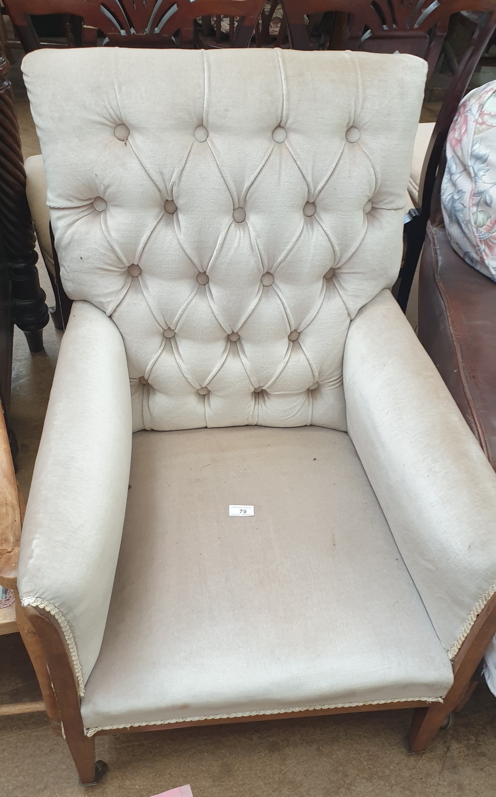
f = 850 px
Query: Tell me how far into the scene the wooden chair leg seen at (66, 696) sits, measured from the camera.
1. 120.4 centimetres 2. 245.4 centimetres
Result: 1. 120.4 centimetres
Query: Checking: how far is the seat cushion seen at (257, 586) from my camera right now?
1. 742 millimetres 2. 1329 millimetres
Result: 2. 1329 millimetres
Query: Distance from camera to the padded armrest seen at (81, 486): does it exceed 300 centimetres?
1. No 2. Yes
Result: 1. No
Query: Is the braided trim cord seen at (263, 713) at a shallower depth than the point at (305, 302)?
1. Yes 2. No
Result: 1. Yes
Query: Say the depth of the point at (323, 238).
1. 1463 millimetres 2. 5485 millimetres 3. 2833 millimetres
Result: 1. 1463 millimetres
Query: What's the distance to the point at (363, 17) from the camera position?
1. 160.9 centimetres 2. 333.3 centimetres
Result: 1. 160.9 centimetres
